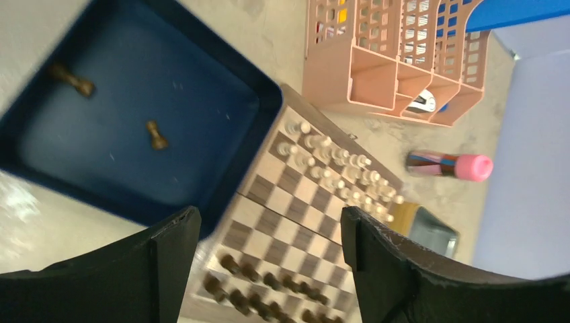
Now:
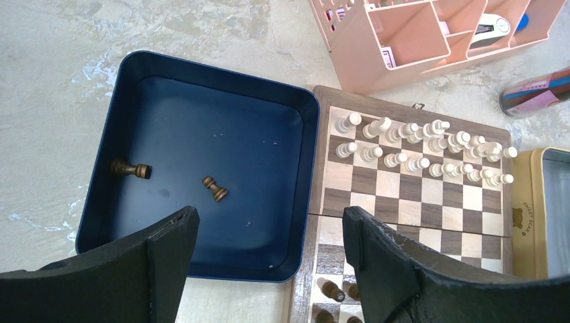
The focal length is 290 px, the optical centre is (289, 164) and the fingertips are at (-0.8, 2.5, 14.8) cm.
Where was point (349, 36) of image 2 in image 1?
[328, 56]
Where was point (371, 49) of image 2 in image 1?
[341, 77]
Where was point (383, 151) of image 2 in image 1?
[314, 163]
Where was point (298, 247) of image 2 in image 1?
[216, 217]
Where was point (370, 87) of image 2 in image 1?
[325, 105]
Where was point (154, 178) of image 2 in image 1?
[95, 100]
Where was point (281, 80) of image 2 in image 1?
[258, 65]
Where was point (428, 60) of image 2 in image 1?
[376, 107]
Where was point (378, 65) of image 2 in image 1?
[341, 93]
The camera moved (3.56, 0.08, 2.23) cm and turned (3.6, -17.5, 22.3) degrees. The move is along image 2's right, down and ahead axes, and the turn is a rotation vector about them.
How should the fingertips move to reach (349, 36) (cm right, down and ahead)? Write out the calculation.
Match in image 1: (328, 56)
Lens distortion: small
Corrected for the turn = (328, 56) rotated by (-3.6, 17.5, -22.3) degrees = (376, 45)
Parallax in x = 376 − 349 = 27 px
Pixels from centre = 376 − 289 = 87 px
Depth = (focal length × move right − pixels from centre × move ahead) ÷ parallax = (290 × 3.56 − 87 × 2.23) ÷ 27 = (1032.4 − 194.01) ÷ 27 = 838.39 ÷ 27 = 31.1 cm
Right of the camera = (x − centre x) × depth ÷ focal length = (349 − 289) × 31.1 ÷ 290 = 6.4 cm
Down from the camera = (y − centre y) × depth ÷ focal length = (36 − 164) × 31.1 ÷ 290 = -13.7 cm
From the fingertips = (right, down, depth) − fingertips = (6.4, -13.7, 31.1) − (-0.8, 2.5, 14.8) = (7.2, -16.2, 16.3) cm
Is that point where the fingertips would close? no
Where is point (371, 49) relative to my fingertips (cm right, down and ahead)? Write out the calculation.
Match in image 1: (341, 77)
Lens distortion: small
Corrected for the turn = (341, 77) rotated by (-3.6, 17.5, -22.3) degrees = (398, 58)
Parallax in x = 398 − 371 = 27 px
Pixels from centre = 398 − 289 = 109 px
Depth = (focal length × move right − pixels from centre × move ahead) ÷ parallax = (290 × 3.56 − 109 × 2.23) ÷ 27 = (1032.4 − 243.07) ÷ 27 = 789.33 ÷ 27 = 29.2 cm
Right of the camera = (x − centre x) × depth ÷ focal length = (371 − 289) × 29.2 ÷ 290 = 8.3 cm
Down from the camera = (y − centre y) × depth ÷ focal length = (49 − 164) × 29.2 ÷ 290 = -11.6 cm
From the fingertips = (right, down, depth) − fingertips = (8.3, -11.6, 29.2) − (-0.8, 2.5, 14.8) = (9.1, -14.1, 14.4) cm
Is that point where the fingertips would close? no
